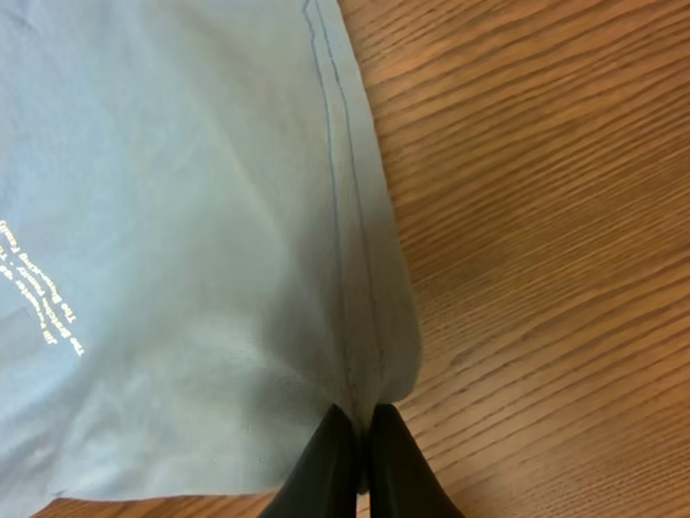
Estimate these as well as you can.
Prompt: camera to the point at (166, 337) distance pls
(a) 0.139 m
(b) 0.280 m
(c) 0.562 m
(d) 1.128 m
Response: (b) 0.280 m

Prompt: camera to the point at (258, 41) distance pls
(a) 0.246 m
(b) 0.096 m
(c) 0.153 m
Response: (a) 0.246 m

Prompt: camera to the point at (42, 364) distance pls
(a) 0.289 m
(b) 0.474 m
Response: (a) 0.289 m

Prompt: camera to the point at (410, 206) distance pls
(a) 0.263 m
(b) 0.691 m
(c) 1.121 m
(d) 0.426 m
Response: (a) 0.263 m

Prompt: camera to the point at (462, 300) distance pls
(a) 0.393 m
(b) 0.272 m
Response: (b) 0.272 m

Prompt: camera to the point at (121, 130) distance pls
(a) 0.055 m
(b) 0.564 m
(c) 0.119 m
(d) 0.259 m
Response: (d) 0.259 m

